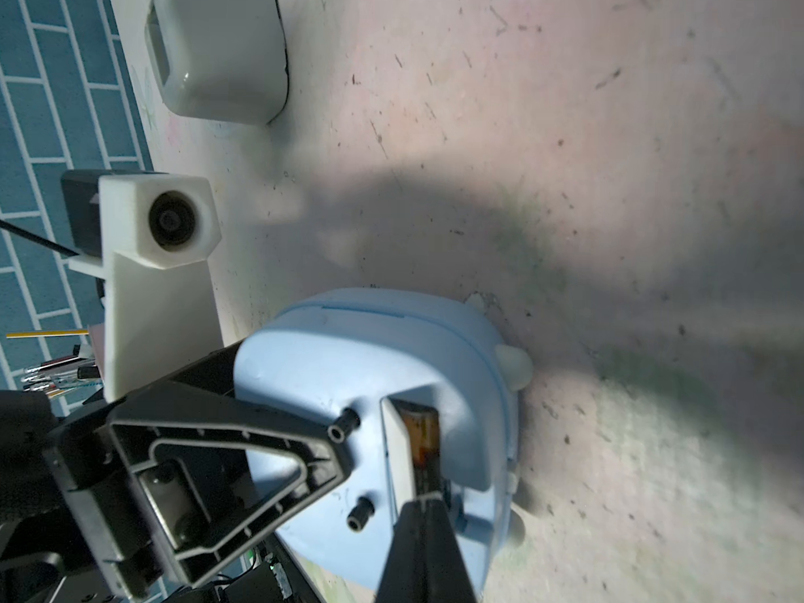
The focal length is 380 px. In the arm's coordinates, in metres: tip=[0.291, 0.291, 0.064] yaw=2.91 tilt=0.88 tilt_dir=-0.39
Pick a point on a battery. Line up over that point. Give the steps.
Battery: pixel (428, 447)
Spot straight below the gripper: (462, 484)
Gap right in the image ≈ -0.007 m
Gap up in the image ≈ 0.011 m
Image right, in the arm's axes = (cos(yaw), sin(yaw)) = (cos(2.91), sin(2.91)) = (-0.973, 0.230)
Image up, in the arm's axes = (-sin(yaw), cos(yaw)) = (-0.230, -0.973)
Move = gap right · image right + gap up · image up = -0.007 · (-0.973, 0.230) + 0.011 · (-0.230, -0.973) = (0.004, -0.012) m
Target = tip + move = (0.291, 0.291) + (0.004, -0.012) = (0.295, 0.279) m
Length of the move = √(0.004² + (-0.012)²) = 0.013 m
Lined up to begin with (within 0.02 m)? 0.013 < 0.02, so yes
